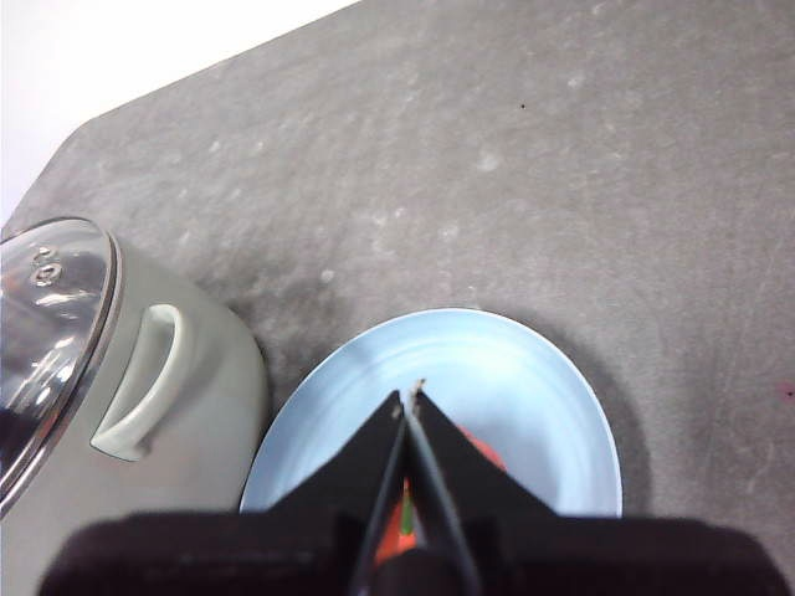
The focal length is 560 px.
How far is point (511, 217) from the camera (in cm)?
36.6
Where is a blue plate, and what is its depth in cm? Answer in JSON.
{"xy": [498, 378], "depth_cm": 30.2}
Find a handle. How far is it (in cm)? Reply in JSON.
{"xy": [164, 328], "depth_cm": 28.2}
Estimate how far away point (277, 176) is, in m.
0.533
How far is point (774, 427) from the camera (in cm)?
23.4
